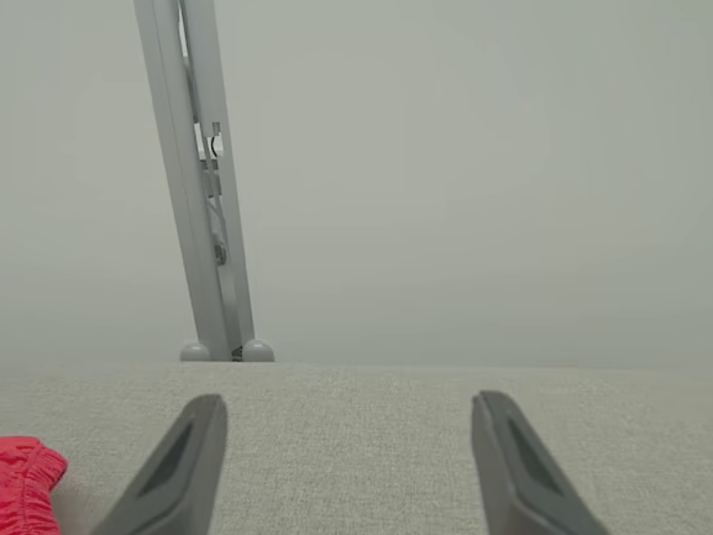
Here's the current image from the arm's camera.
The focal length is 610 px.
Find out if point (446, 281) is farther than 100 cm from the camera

no

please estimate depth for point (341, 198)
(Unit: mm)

689 mm

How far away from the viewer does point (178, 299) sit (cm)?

74.3 cm

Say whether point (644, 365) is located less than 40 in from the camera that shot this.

yes

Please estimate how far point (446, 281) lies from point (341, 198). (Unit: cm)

15.2 cm

